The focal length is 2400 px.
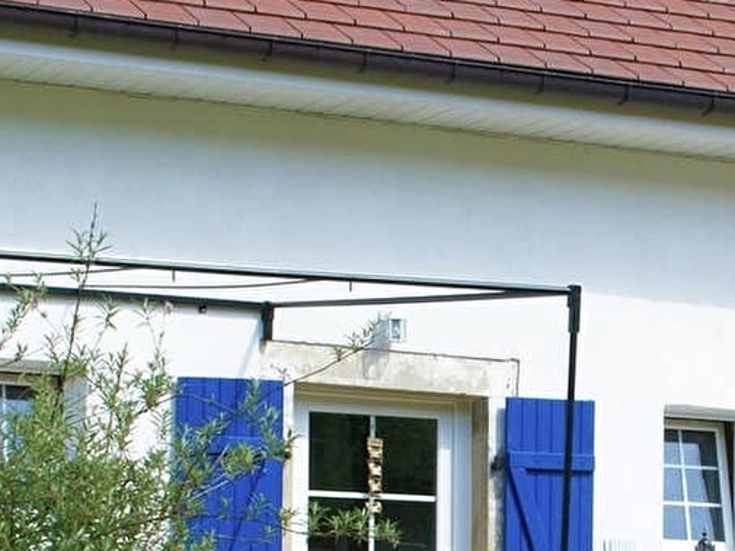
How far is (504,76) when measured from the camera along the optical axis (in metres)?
11.4

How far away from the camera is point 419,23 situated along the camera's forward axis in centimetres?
1180

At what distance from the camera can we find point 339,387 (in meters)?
11.6

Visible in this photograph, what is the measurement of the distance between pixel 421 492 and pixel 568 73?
2.17 metres

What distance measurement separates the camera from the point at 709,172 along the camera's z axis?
12521 millimetres

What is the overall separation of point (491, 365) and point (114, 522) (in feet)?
23.1

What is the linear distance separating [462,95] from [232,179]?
1166mm

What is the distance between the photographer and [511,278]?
11943 mm

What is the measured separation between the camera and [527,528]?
1170 cm

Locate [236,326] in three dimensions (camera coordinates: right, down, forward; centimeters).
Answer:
(-61, 24, 1120)

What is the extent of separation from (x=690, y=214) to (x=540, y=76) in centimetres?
145

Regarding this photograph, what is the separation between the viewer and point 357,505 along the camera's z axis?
11666 millimetres

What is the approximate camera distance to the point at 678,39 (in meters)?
12.7

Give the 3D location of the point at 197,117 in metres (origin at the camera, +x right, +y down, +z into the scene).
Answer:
(-0.80, -0.74, 11.28)

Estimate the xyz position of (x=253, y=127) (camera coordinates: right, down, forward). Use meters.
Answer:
(-0.54, -0.70, 11.42)

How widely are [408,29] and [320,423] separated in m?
1.95

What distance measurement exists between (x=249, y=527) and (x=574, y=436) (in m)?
1.87

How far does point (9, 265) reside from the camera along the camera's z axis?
1070cm
